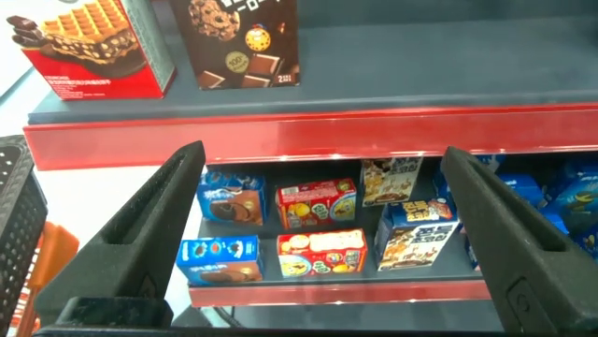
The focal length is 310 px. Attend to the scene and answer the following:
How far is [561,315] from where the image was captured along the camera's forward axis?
0.222 feet

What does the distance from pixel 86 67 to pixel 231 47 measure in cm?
11.3

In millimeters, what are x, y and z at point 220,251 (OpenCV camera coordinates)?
(-123, 123, 476)

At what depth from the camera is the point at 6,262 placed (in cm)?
26.2

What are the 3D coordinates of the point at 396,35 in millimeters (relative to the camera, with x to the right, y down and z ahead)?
(99, -140, 308)

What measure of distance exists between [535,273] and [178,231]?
0.10 meters

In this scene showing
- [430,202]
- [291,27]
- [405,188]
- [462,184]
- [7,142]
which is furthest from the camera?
[405,188]

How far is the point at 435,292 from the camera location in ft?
1.69

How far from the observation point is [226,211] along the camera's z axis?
1.879 ft

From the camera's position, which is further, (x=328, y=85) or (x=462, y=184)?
(x=328, y=85)

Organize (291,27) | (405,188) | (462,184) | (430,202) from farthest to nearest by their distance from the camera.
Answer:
(405,188), (430,202), (291,27), (462,184)

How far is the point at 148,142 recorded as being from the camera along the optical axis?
248mm

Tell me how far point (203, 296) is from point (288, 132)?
40.5cm

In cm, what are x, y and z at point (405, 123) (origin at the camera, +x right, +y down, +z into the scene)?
(8.4, -3.9, 24.3)

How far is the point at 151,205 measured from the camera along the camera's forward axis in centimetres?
9.2

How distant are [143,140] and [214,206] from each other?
336mm

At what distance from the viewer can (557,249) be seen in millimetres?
80

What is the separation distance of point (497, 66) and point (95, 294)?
1.059 ft

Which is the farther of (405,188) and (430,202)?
(405,188)

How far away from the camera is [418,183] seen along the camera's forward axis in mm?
617

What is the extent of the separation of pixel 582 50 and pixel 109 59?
0.41 m

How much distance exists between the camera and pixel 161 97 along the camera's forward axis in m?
0.26

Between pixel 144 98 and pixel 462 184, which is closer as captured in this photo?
pixel 462 184
